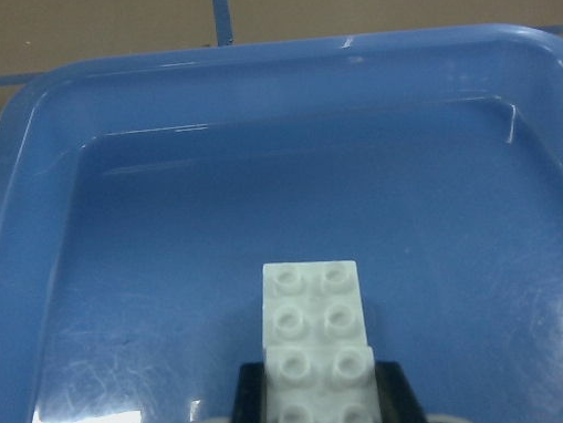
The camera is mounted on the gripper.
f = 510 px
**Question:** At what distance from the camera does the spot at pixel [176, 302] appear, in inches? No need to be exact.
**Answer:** 8in or so.

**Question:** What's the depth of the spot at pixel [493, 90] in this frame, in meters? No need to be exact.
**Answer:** Around 0.27m.

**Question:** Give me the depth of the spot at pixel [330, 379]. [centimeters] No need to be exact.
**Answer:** Close to 15cm.

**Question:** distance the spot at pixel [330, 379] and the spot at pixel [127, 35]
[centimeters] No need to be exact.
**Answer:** Estimated: 26cm.

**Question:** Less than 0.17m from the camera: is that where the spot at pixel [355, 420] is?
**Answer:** yes

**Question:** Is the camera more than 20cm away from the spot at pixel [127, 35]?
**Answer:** yes

